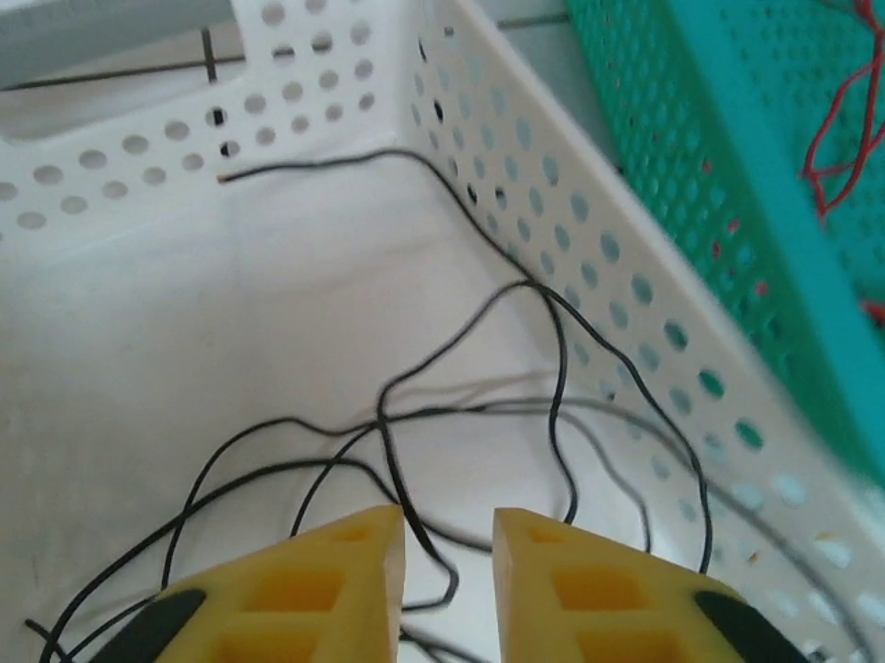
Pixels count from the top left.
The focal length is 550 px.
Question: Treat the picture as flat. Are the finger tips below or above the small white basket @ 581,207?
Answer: Below

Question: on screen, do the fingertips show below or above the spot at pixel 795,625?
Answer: Above

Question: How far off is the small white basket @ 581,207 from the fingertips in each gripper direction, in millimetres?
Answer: Right by 37 mm, up by 37 mm, forward by 81 mm

